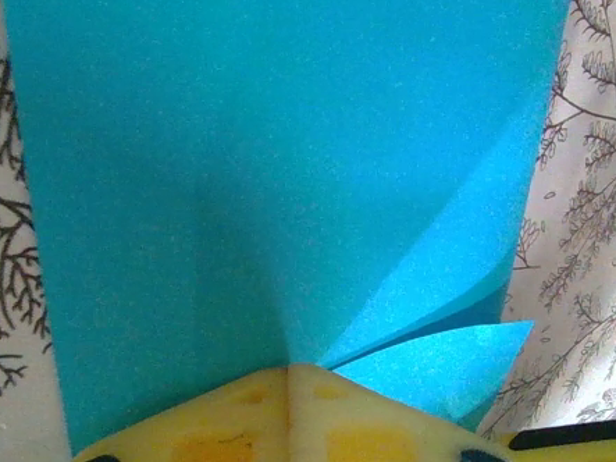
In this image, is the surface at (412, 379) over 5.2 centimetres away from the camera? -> Yes
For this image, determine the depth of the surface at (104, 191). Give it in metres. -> 0.06
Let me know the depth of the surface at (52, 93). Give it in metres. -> 0.06
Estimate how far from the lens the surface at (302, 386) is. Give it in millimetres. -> 83
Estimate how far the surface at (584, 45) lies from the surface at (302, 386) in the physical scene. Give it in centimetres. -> 10
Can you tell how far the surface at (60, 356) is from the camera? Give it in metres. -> 0.07
